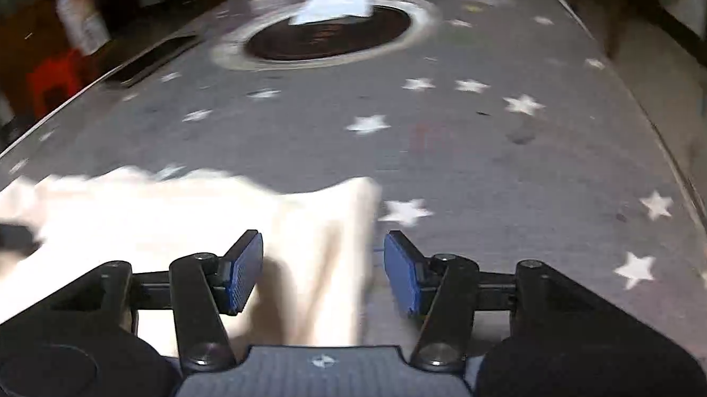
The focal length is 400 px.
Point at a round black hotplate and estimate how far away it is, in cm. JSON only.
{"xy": [328, 35], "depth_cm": 50.4}
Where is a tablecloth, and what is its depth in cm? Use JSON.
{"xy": [481, 147], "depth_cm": 24.6}
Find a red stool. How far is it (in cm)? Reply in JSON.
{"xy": [58, 79], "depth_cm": 165.2}
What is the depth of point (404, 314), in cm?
15.5
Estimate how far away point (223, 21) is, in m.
0.680
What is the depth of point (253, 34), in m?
0.568
